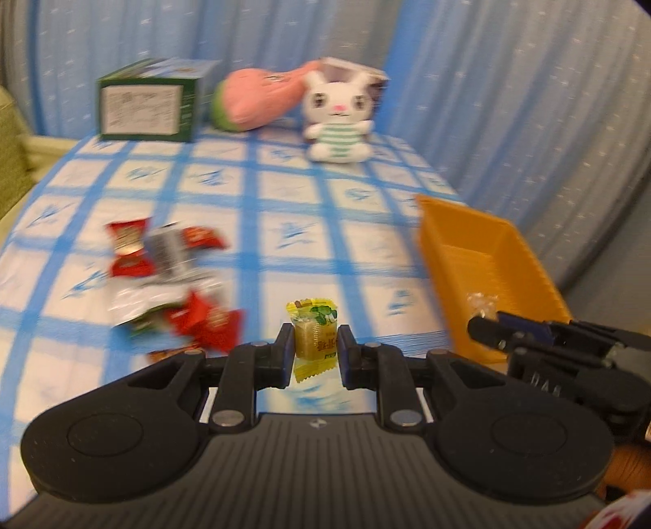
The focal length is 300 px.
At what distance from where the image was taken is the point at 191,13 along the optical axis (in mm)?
588

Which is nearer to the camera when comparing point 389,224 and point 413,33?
point 389,224

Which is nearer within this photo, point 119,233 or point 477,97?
point 119,233

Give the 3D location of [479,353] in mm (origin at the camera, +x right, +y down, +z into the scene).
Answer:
(157, 93, 256)

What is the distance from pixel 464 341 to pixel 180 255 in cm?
30.7

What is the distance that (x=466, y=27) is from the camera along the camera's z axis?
57.7cm

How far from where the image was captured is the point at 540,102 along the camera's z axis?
2.252 feet

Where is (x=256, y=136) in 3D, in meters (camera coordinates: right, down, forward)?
(-0.126, -0.252, 0.589)

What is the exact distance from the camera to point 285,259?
0.359m

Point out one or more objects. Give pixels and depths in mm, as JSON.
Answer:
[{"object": "pink plush", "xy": [261, 100], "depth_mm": 532}, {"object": "green box", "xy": [151, 106], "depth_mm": 438}, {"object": "orange tray", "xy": [488, 261], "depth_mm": 478}, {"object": "white bunny plush", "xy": [340, 122], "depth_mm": 521}, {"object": "yellow-wrapped candy", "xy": [313, 338], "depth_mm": 148}]

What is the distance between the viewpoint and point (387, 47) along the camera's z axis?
65.4 cm

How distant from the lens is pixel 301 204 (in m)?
0.446

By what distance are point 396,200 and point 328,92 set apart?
0.237m

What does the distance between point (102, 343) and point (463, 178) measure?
3.222 feet

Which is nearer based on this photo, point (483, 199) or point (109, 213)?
point (109, 213)

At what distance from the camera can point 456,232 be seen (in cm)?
46.1

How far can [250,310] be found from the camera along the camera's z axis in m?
0.296

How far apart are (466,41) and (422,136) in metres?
0.331
